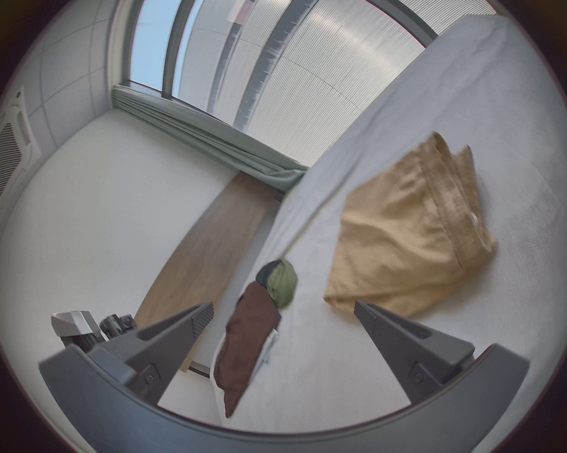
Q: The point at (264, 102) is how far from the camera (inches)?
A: About 36.1 in
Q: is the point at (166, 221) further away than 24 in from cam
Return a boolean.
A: True
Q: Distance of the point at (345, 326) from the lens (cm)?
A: About 19.5 cm
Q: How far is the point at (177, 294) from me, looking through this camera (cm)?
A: About 72.2 cm
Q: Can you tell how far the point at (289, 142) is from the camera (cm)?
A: About 109.5 cm
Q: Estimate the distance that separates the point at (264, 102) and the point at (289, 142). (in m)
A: About 0.350 m
